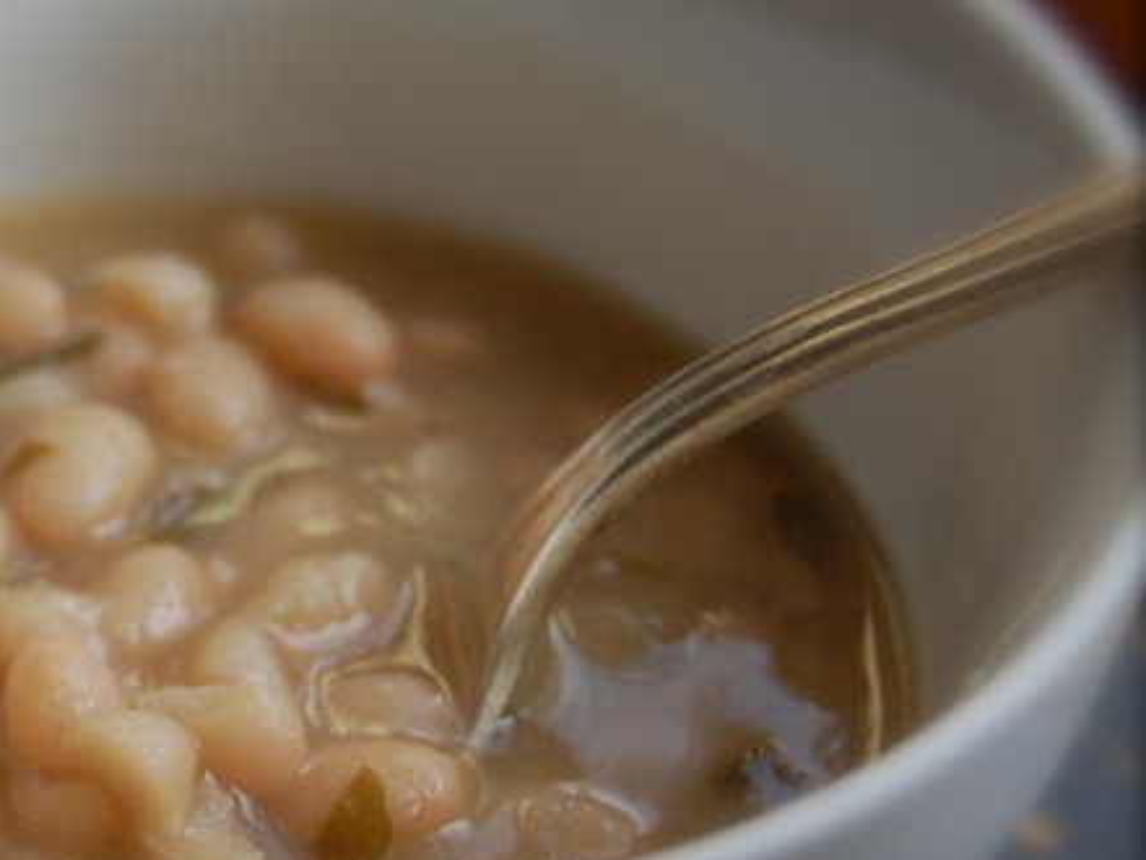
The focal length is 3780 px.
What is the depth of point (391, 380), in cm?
32.3
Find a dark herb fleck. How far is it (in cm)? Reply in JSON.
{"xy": [357, 824], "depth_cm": 27.2}
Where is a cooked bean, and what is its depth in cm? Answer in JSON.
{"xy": [398, 772], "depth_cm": 27.4}
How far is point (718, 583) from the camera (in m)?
0.297
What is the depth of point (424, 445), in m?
0.315
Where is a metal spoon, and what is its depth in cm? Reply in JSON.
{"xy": [765, 388], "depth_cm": 28.3}
